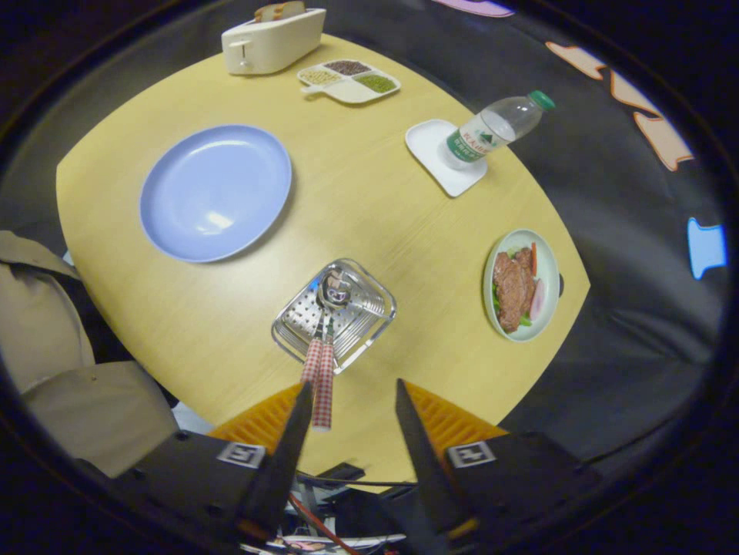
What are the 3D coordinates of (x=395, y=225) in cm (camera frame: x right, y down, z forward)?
(3.5, -8.1, 33.4)

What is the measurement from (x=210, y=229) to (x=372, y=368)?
30.0 cm

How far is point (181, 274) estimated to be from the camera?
10.39 inches

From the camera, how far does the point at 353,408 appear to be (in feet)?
1.031

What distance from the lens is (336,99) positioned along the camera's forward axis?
0.315 m

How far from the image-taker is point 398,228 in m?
0.335

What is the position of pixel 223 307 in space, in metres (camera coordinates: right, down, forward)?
(-0.183, 0.042, 0.278)

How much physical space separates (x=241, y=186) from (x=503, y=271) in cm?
38.8

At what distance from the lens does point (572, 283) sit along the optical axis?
43.6 centimetres

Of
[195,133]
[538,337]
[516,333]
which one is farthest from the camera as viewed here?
[538,337]

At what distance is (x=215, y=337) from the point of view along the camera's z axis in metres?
0.273

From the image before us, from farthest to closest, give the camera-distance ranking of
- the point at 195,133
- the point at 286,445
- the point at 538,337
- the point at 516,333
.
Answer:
the point at 538,337
the point at 516,333
the point at 195,133
the point at 286,445

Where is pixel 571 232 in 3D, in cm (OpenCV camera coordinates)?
(51.5, -13.8, 47.9)

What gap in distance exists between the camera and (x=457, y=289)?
354 mm

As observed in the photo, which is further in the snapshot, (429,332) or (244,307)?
(429,332)

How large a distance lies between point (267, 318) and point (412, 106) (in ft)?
1.527

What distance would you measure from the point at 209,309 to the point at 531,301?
47.5 centimetres

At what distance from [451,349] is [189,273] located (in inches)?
15.28

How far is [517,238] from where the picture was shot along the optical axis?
36.7 centimetres

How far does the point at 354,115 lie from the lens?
0.322 metres

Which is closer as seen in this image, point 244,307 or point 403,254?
point 244,307

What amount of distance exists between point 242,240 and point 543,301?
48.0 centimetres

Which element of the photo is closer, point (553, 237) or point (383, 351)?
point (383, 351)
